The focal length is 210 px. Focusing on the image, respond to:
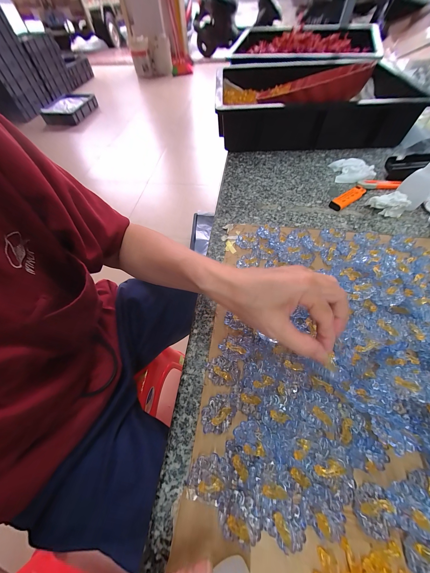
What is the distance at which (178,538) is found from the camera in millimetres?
174

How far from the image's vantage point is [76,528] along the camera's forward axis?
0.247 metres

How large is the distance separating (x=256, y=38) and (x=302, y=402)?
108.0 centimetres

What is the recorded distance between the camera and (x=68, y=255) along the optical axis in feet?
0.752

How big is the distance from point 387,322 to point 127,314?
40.2cm

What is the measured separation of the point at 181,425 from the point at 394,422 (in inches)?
8.03

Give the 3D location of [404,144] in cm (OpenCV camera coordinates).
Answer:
(44.6, -33.4, 49.3)

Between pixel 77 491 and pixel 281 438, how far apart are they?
0.287 m

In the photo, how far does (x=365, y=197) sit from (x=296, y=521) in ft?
1.581

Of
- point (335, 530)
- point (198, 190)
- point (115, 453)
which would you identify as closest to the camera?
point (335, 530)

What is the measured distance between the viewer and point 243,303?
185 millimetres

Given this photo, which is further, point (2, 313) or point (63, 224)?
point (63, 224)

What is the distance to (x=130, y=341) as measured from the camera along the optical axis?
39.8 cm

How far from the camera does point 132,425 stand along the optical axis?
0.350 meters

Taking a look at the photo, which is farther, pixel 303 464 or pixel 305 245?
pixel 305 245

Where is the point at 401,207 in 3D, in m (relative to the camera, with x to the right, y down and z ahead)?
(0.316, -0.134, 0.355)

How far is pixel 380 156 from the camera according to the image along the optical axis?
1.573 ft

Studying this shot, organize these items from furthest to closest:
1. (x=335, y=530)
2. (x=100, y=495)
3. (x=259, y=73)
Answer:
(x=259, y=73) → (x=100, y=495) → (x=335, y=530)

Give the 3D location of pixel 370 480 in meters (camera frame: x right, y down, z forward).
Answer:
(0.137, 0.170, 0.184)

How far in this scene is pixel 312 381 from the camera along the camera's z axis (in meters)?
0.224

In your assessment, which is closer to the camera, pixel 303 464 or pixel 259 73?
pixel 303 464

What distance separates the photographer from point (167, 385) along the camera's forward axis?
577 mm

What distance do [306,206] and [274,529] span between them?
435 millimetres
